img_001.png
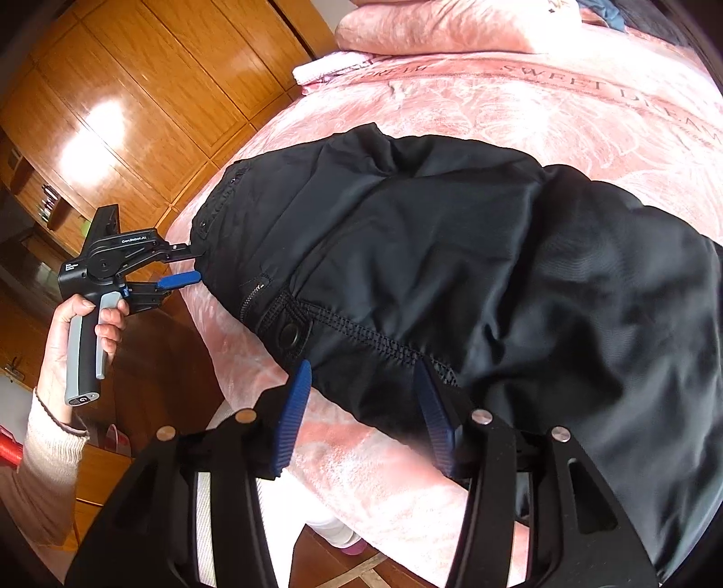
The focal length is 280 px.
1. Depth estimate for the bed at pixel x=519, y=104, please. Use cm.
24.6 cm.
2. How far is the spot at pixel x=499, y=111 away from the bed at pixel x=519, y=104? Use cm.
3.6 cm.
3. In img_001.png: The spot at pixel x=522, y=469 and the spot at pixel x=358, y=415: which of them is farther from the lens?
The spot at pixel x=358, y=415.
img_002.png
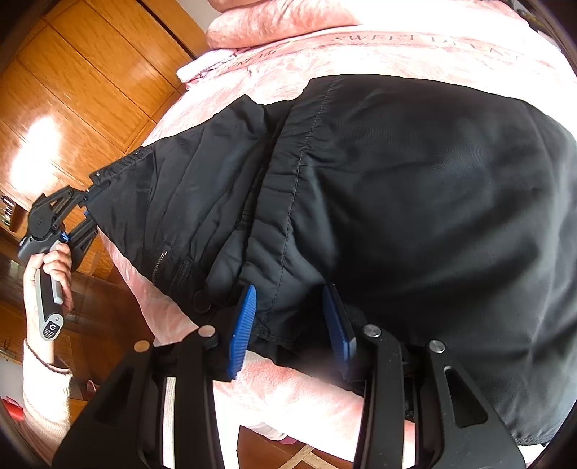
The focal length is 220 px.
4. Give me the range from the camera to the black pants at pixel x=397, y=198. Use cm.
10.6 cm.
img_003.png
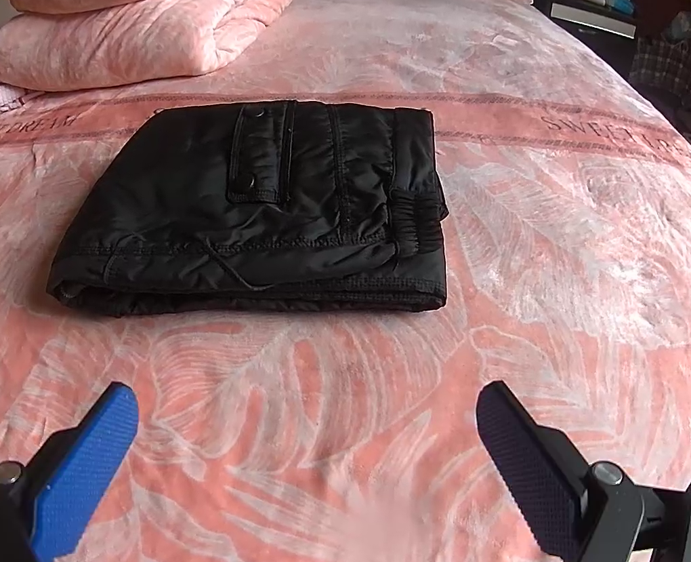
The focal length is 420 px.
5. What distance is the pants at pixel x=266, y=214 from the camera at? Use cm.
30.4 cm.
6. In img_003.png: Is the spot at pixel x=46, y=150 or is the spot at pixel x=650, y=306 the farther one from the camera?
The spot at pixel x=46, y=150.
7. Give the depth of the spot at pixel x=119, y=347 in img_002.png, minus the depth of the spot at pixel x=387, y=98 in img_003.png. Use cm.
50.4 cm.
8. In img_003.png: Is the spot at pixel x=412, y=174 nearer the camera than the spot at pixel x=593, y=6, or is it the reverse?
The spot at pixel x=412, y=174.
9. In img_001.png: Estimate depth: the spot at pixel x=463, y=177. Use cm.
17.6 cm.
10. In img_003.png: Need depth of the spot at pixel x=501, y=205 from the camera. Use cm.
39.6 cm.
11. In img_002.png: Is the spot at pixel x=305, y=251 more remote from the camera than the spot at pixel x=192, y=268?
No.
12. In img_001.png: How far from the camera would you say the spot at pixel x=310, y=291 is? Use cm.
18.9 cm.
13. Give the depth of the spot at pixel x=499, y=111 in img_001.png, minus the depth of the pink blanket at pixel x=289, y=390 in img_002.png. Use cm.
13.2 cm.
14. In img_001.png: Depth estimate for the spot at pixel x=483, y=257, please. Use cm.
14.4 cm.
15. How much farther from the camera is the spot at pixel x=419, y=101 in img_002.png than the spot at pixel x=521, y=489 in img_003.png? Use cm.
2.4 cm.
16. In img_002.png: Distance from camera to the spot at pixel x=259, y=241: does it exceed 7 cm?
Yes.
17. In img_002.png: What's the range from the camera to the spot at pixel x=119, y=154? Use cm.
129.1 cm.
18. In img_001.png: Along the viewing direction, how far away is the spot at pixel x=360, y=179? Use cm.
22.3 cm.
